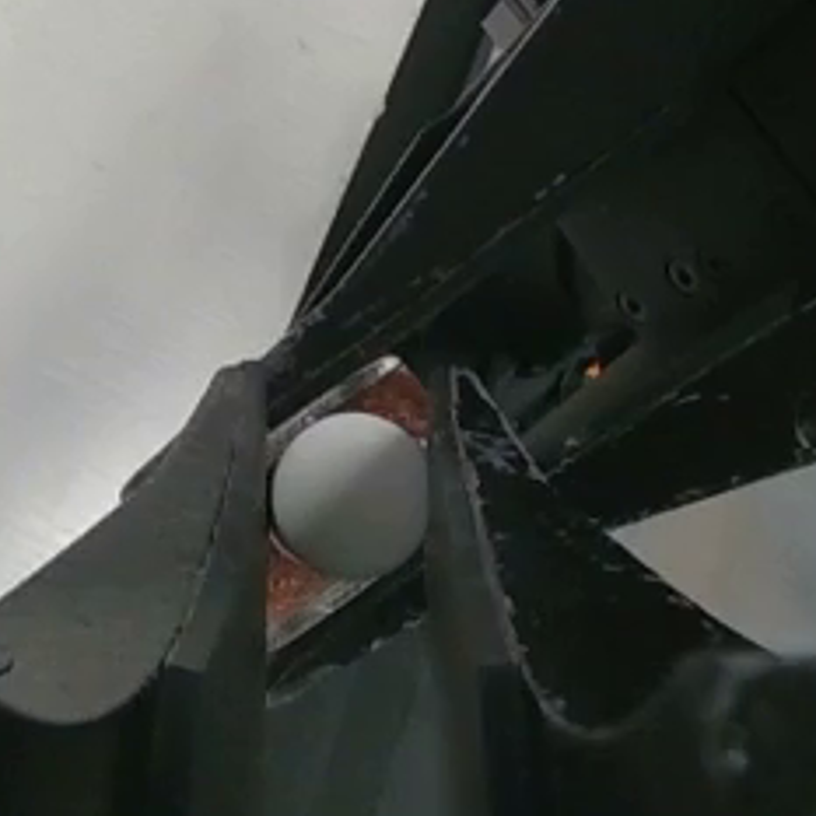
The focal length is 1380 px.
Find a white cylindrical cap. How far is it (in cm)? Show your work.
Location: (351, 471)
Edge pixels: (348, 415), (348, 576)
Span in pixels = 576 - 415 = 161 px
Physical span: about 1.5 cm
Depth = focal length * physical span / span in pixels = 1380 * 1.5 / 161 = 12.9 cm
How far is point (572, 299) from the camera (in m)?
0.21
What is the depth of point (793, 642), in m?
0.62
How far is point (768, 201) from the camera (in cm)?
17.4
